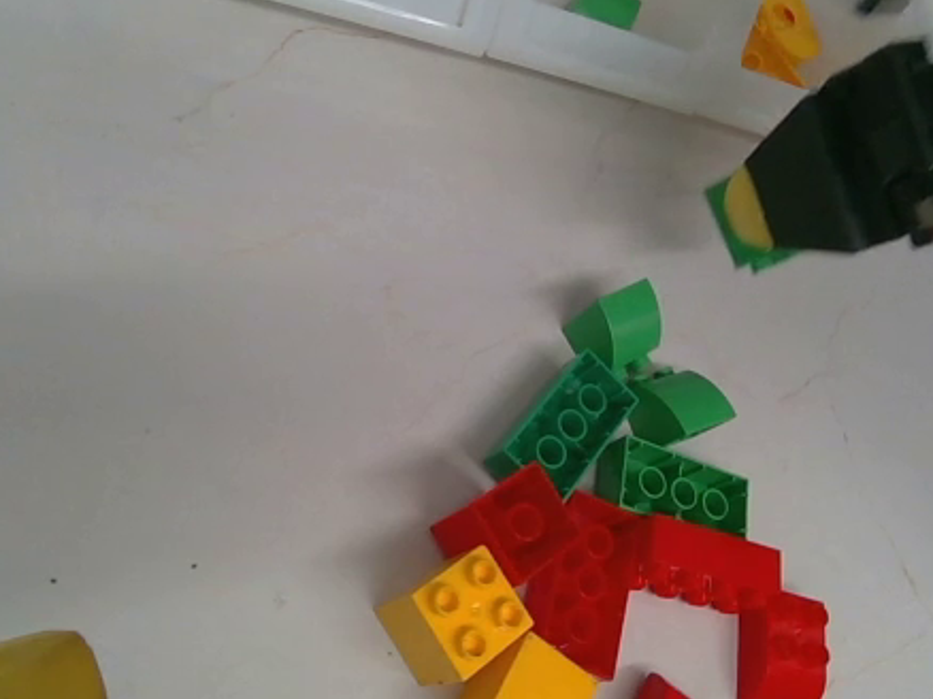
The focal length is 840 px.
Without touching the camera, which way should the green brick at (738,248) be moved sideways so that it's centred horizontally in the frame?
left

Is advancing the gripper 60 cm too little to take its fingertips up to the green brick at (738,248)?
nope

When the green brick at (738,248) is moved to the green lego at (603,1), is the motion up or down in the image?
up

